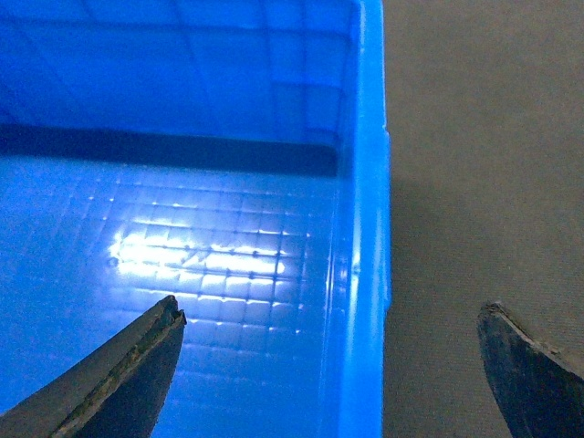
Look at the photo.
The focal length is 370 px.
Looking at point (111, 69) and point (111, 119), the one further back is point (111, 119).
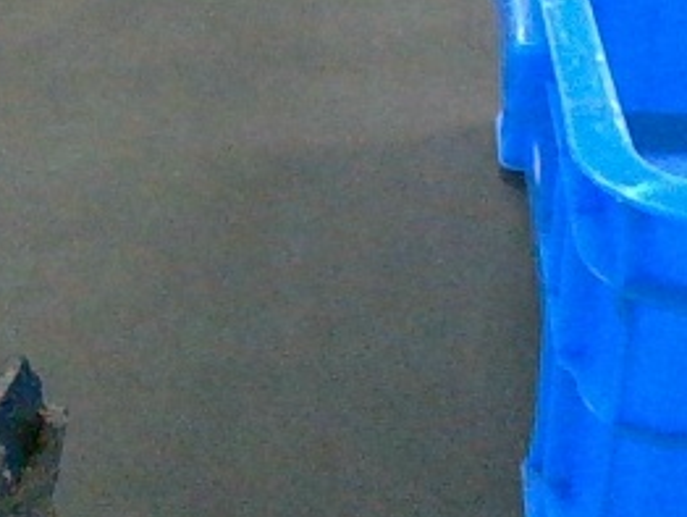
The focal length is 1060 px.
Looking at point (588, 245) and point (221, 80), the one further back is point (221, 80).
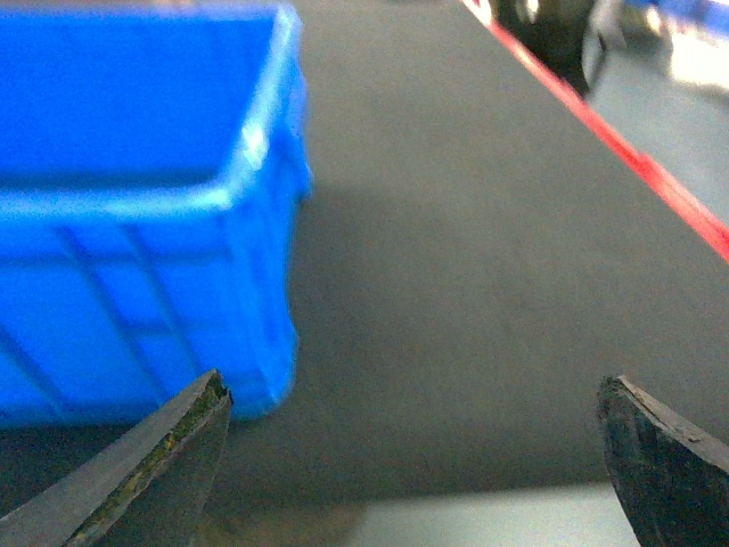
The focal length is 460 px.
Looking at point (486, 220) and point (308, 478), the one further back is point (486, 220).
